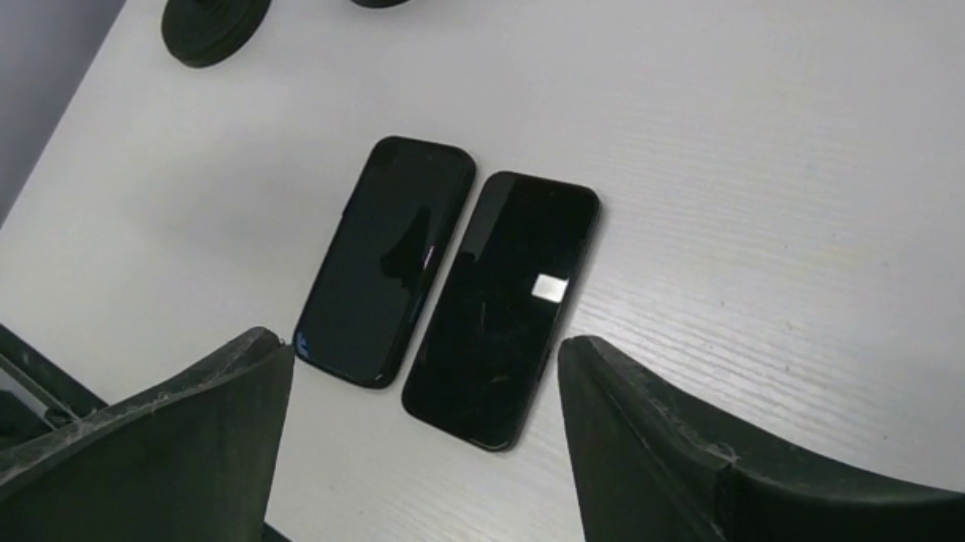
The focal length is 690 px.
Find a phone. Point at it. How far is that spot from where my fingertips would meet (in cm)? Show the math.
Where the fingertips would meet: at (422, 347), depth: about 14.9 cm
Phone: at (482, 352), depth: about 36.6 cm
Ahead = object depth - fingertip depth = 36.6 - 14.9 = 21.7 cm
Right of the fingertips: about 2.9 cm
Down from the fingertips: about 3.0 cm
Straight-line distance = sqrt(ahead^2 + right^2 + down^2) = sqrt(21.7^2 + 2.9^2 + 3.0^2) = 22.1 cm
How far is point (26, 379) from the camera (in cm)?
54.3
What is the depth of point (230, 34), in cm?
54.7
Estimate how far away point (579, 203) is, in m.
0.367
